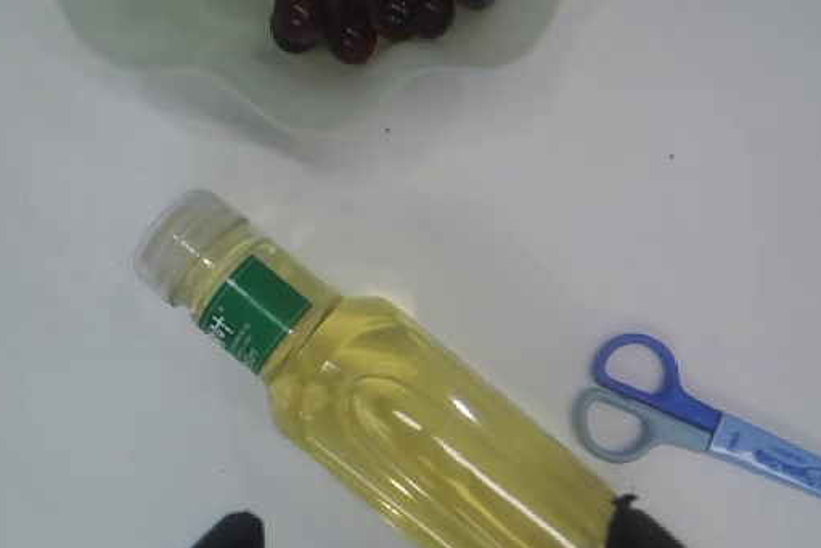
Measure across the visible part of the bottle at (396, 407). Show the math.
Actual size ~ 5.6 cm
Edges: (337, 478), (445, 351)
Size in pixels = sqrt((445 - 337)**2 + (478 - 351)**2) = 167 px
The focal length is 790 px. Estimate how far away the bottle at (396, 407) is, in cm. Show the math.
Distance = focal length * actual size / size in pixels = 790 * 5.6 / 167 = 26.5 cm
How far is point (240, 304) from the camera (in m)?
0.264
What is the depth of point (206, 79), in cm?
31.1
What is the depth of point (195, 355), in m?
0.312
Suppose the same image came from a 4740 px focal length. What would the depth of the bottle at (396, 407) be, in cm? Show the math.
Distance = focal length * actual size / size in pixels = 4740 * 5.6 / 167 = 158.9 cm
